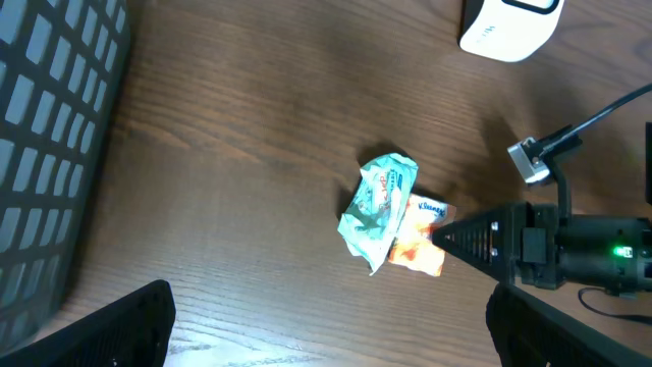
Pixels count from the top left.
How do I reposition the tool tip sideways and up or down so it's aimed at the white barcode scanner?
19.3 centimeters right; 7.0 centimeters up
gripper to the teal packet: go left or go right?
right
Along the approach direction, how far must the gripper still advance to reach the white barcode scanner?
32.3 centimeters
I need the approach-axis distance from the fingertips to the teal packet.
19.8 centimeters
